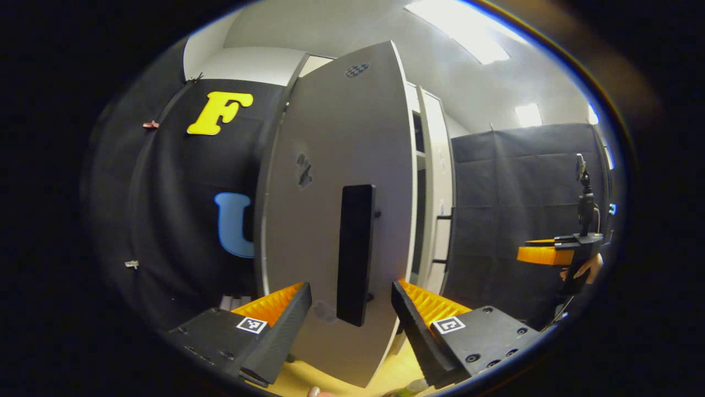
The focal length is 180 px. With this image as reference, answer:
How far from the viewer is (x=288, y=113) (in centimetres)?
33.3

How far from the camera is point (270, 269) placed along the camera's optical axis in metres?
0.294

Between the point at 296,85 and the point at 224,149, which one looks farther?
the point at 224,149

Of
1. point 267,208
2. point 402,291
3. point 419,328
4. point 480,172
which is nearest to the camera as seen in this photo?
point 419,328

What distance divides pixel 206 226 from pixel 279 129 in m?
0.616

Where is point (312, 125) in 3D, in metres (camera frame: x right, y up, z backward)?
(-0.066, 0.141, -0.262)

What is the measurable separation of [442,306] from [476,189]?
135.0 centimetres

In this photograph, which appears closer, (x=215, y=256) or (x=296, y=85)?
(x=296, y=85)

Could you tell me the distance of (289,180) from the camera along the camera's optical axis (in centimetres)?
27.8

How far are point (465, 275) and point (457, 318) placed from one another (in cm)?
135.5

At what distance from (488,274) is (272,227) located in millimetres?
1359

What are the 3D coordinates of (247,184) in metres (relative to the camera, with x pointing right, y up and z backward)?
(-0.479, 0.084, -0.703)

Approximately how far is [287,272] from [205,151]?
0.744 meters

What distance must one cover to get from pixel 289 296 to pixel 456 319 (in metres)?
0.117

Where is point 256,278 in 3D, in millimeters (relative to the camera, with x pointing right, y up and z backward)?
(-196, -181, -294)

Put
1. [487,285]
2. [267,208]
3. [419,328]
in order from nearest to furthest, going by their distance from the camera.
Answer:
[419,328]
[267,208]
[487,285]

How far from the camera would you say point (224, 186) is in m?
0.634

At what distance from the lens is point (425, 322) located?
7.2 cm

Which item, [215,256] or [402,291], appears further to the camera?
[215,256]

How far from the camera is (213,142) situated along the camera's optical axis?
584 millimetres

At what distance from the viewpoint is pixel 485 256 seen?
0.929m

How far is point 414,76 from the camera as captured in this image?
4.599 ft

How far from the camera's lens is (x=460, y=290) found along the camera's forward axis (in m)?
0.994
